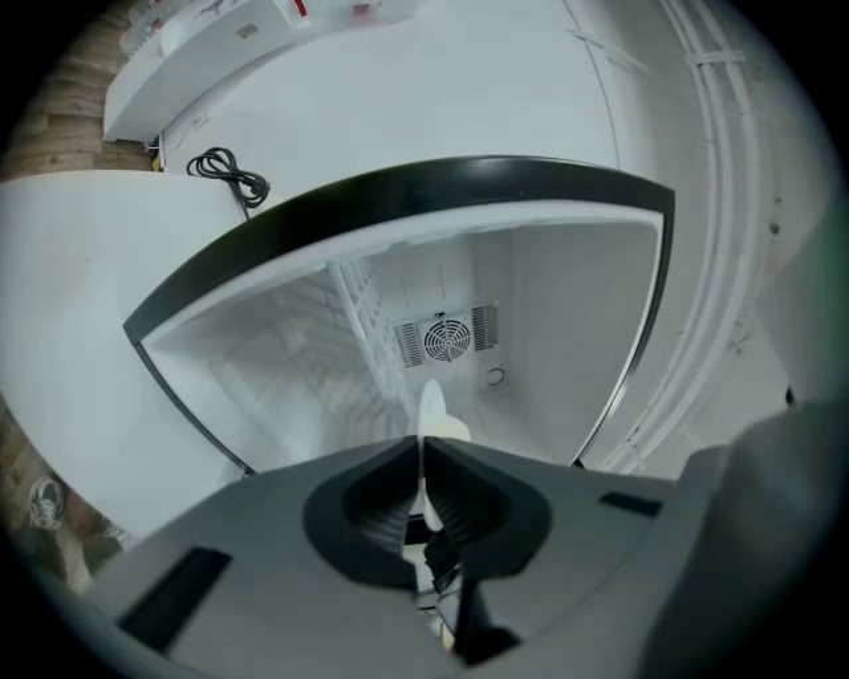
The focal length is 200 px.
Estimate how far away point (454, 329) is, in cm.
33.1
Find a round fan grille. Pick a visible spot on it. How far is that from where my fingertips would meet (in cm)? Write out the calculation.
Where the fingertips would meet: pixel (437, 430), depth ≈ 11.0 cm
Round fan grille: pixel (446, 340), depth ≈ 33.8 cm
Forward = object depth − fingertip depth = 33.8 − 11.0 = 22.8 cm
Right of the fingertips ≈ 3.1 cm
Down from the fingertips ≈ -5.1 cm
Distance = √(forward² + right² + down²) = √(22.8² + 3.1² + (-5.1)²) = 23.6 cm
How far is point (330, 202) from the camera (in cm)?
6.7
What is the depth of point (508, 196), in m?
0.072
